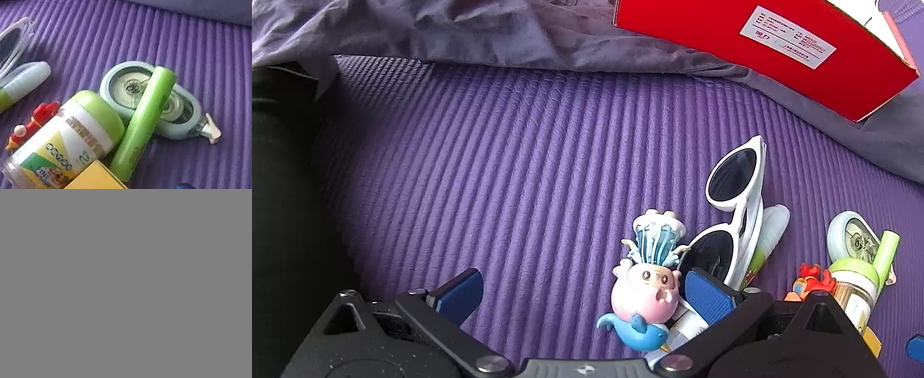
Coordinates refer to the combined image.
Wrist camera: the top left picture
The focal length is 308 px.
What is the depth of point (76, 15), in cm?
30.4
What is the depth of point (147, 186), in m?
0.207
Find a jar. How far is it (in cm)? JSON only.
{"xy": [68, 142], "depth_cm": 18.9}
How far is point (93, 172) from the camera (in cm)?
18.7
